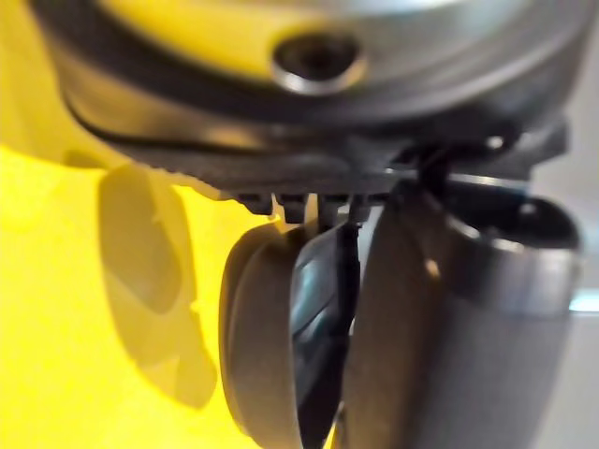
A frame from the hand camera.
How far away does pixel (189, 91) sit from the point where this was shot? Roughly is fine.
about 5cm

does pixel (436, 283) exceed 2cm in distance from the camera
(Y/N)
Y

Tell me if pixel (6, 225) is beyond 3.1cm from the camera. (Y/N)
Y

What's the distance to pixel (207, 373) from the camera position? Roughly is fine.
about 14cm

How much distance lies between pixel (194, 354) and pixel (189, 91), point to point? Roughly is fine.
about 12cm

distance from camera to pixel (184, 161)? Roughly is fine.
about 6cm

